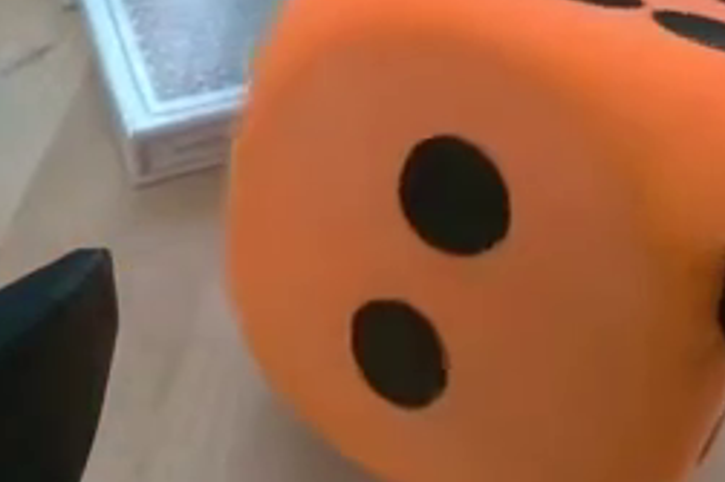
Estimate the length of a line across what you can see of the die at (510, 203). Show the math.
Actual size ≈ 6.6 cm
Edge pixels: (251, 77), (716, 304)
Size in the image = √((716 - 251)² + (304 - 77)²) = 517 px
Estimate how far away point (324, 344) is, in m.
0.139
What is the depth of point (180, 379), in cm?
19.1
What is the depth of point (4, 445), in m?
0.078
